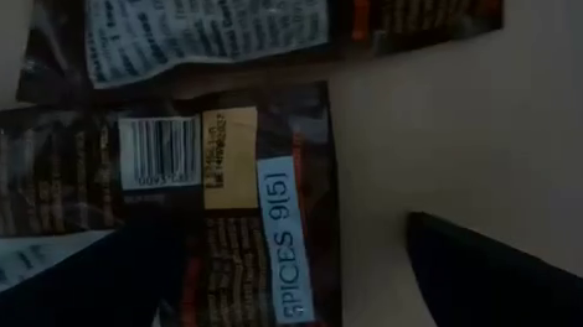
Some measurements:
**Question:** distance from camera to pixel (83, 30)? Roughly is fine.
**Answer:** Approximately 9cm.

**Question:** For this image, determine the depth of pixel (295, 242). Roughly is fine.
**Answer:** Approximately 9cm.

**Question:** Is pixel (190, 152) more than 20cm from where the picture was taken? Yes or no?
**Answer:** No.

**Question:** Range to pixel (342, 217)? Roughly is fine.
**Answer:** Approximately 11cm.

